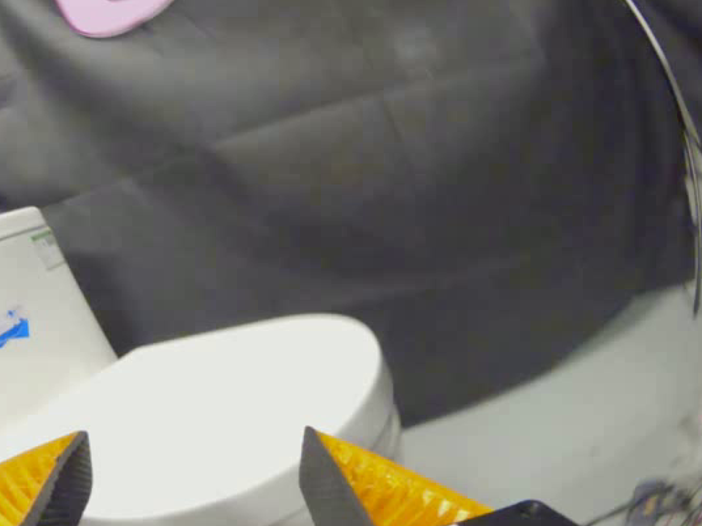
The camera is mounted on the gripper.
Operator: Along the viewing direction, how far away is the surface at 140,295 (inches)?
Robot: 29.6 inches.
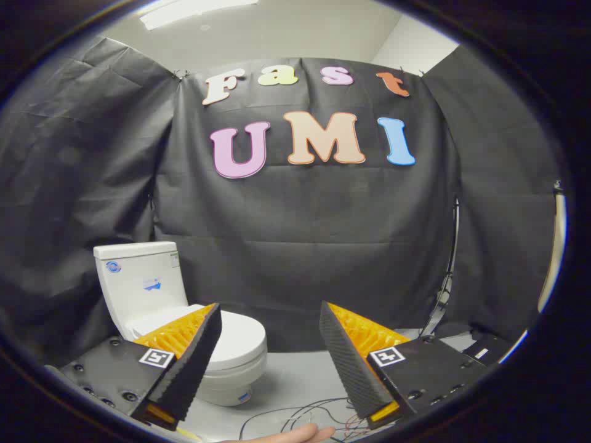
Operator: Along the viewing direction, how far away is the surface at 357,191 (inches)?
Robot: 33.3 inches.
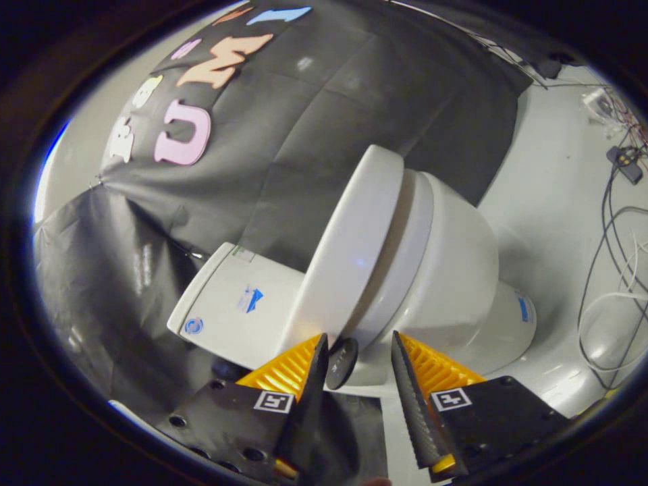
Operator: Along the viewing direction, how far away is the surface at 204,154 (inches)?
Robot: 27.4 inches.
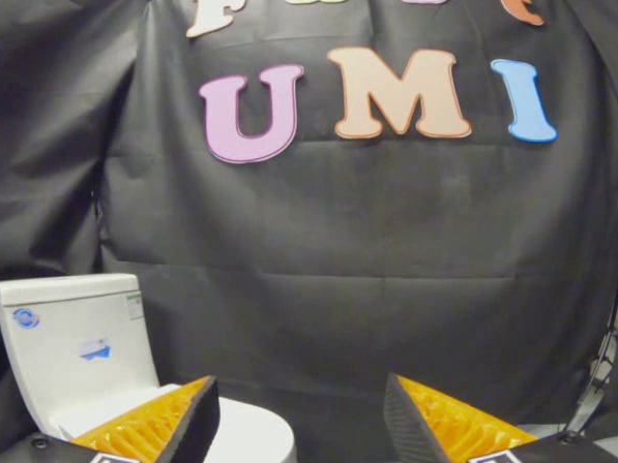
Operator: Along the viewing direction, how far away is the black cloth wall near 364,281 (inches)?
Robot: 31.3 inches.
